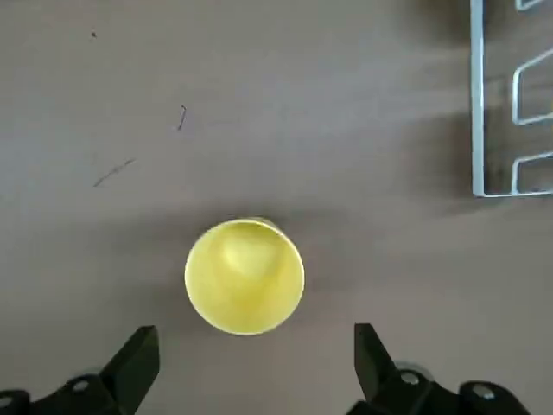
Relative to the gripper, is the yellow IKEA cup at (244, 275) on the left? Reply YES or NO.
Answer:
YES
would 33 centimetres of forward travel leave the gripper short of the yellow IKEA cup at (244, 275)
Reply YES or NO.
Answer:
NO
